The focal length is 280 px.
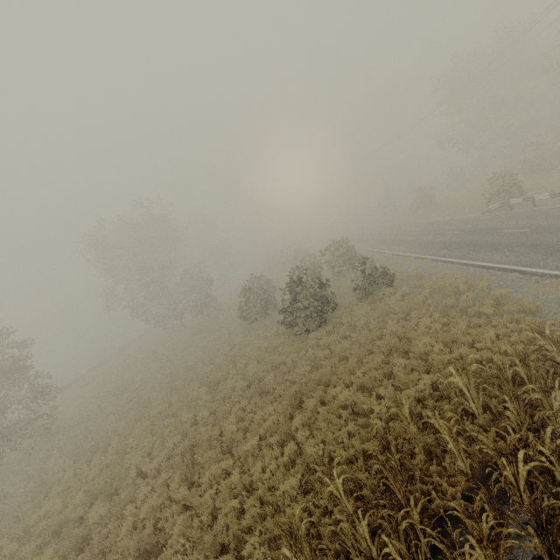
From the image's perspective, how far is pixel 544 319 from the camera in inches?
352

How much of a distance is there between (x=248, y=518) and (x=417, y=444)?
15.4ft

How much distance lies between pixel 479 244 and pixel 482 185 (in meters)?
25.8

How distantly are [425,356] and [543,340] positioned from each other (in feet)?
11.4

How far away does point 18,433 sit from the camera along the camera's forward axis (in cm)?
1808

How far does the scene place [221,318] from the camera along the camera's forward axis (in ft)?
111

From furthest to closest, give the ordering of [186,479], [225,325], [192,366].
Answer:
[225,325] > [192,366] > [186,479]

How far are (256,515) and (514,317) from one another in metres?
10.0

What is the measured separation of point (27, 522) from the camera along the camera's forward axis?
1134 cm

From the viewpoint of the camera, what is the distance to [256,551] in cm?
598

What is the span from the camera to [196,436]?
1166cm

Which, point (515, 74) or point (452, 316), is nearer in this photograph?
point (452, 316)

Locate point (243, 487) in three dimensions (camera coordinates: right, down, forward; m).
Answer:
(-1.09, 6.22, 8.38)

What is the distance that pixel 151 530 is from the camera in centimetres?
823

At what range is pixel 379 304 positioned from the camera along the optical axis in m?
16.1

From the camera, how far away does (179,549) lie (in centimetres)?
724

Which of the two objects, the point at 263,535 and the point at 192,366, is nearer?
the point at 263,535

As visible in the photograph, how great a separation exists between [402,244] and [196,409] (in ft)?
72.2

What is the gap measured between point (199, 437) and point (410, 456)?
330 inches

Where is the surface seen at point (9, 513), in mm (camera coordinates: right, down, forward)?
(-12709, 10944, 13141)

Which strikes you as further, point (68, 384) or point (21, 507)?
point (68, 384)

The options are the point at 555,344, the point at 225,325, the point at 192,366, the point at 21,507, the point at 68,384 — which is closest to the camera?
the point at 555,344
